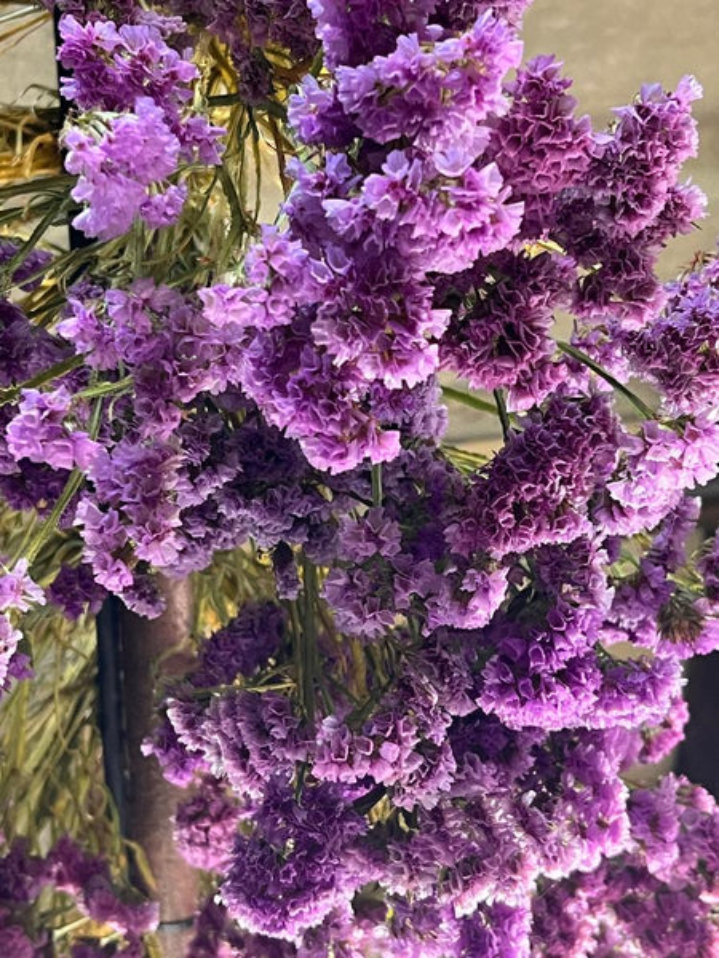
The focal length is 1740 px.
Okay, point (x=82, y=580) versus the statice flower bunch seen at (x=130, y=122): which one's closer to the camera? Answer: The statice flower bunch seen at (x=130, y=122).
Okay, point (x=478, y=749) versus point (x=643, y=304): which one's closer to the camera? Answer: Point (x=643, y=304).
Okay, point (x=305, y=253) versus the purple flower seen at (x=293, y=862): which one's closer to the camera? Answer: Point (x=305, y=253).
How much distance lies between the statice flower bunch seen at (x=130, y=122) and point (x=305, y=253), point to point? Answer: Roughly 60 mm.
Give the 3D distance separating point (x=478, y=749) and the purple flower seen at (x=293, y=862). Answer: Roughly 83 mm.
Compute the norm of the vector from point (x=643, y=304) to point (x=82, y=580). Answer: Roughly 284 mm.
